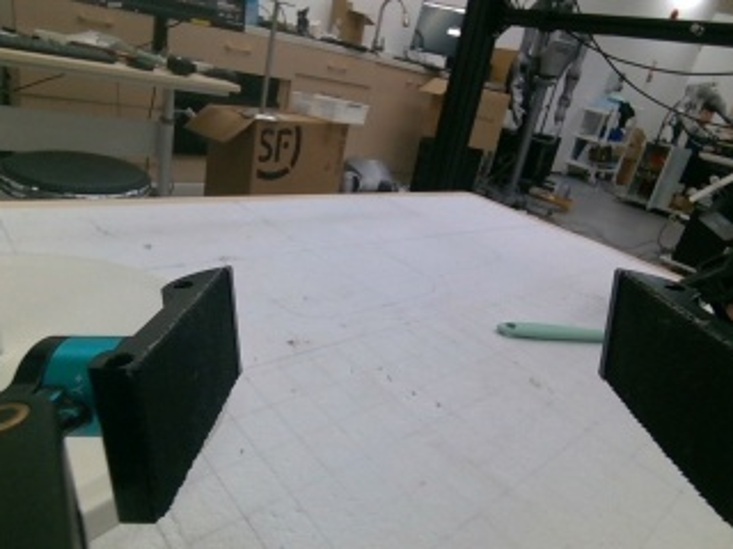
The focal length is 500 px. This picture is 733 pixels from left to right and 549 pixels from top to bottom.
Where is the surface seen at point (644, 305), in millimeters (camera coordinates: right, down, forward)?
(52, 6, 91)

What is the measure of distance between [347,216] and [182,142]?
2.177 m

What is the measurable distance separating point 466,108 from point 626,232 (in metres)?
2.560

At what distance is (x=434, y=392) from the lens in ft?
0.879

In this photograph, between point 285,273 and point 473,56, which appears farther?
point 473,56

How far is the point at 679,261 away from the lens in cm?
279.2

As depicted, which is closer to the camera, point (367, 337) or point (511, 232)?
point (367, 337)

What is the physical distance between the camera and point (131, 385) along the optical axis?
0.209ft

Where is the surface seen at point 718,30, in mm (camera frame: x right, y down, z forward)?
(688, -477, 954)

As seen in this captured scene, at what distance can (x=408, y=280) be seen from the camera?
1.323ft

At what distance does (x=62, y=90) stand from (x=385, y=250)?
6.946 ft

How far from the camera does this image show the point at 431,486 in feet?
0.675

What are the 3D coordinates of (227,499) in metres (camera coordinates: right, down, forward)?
(-0.050, 0.082, 0.181)

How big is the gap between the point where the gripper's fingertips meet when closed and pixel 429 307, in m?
0.252

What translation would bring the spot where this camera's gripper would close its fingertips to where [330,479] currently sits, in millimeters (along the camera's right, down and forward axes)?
(-25, 75, 86)

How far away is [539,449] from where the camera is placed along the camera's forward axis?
0.788 ft

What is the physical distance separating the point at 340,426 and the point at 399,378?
2.15 inches

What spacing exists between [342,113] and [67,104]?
3.675 ft

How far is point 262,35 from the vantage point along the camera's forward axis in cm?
255.3

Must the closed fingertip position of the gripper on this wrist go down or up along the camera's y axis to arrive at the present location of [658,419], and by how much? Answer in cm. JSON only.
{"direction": "down", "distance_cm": 1.8}

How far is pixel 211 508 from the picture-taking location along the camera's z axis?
0.579ft

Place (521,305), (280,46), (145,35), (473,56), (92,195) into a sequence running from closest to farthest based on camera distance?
(521,305), (92,195), (473,56), (145,35), (280,46)

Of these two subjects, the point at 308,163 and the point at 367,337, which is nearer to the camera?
the point at 367,337

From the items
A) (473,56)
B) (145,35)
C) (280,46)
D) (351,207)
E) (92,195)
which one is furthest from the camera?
(280,46)

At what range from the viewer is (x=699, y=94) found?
13.315 ft

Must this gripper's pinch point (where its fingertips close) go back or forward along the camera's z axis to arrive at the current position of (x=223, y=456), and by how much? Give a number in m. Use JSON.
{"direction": "forward", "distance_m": 0.085}

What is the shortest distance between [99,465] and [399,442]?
0.120 m
